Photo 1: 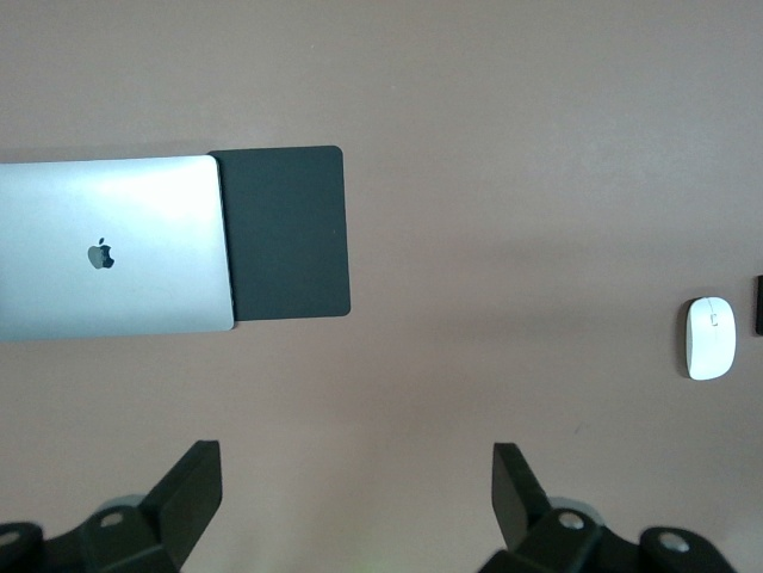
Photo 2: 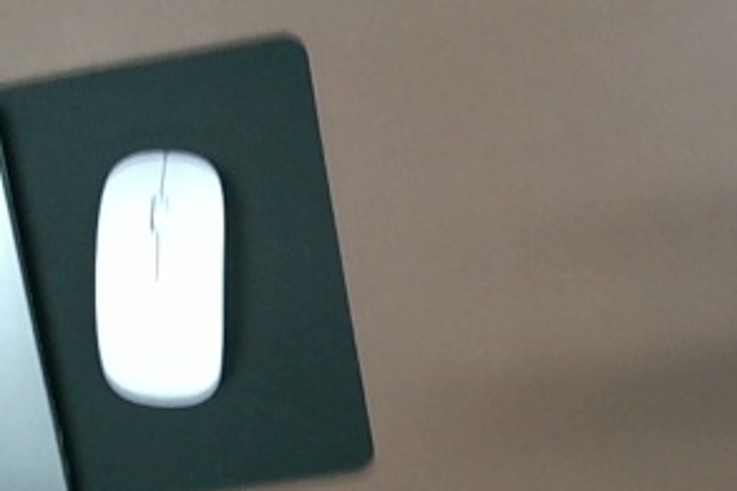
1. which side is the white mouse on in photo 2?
left
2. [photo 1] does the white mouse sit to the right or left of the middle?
right
